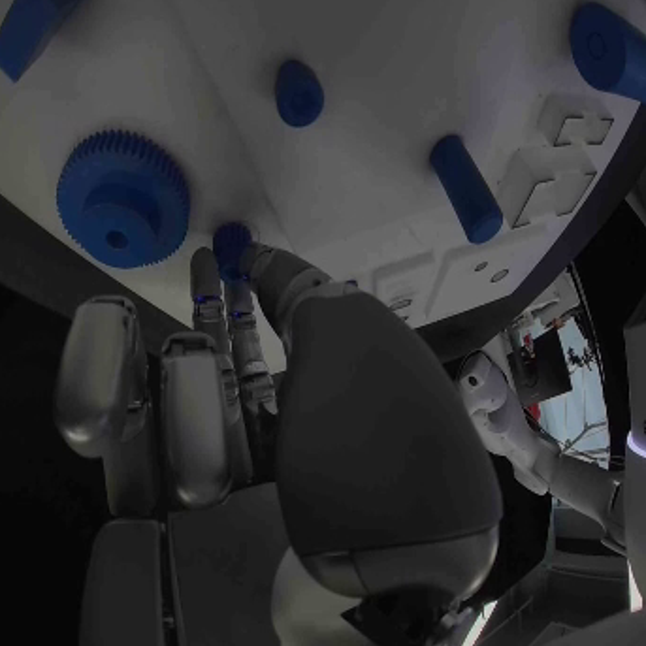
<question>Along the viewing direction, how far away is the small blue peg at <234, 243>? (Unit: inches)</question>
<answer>It's roughly 5.0 inches from the lens.</answer>
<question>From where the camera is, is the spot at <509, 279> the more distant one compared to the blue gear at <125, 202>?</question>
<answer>yes</answer>
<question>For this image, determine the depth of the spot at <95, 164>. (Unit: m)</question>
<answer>The camera is 0.062 meters from the spot at <95, 164>.</answer>
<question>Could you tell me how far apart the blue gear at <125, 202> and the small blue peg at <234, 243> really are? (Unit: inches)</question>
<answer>2.3 inches</answer>
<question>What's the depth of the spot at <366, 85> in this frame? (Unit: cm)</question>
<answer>Around 7.2 centimeters.</answer>
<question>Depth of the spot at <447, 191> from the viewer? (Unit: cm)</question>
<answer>Maybe 9.5 centimeters.</answer>
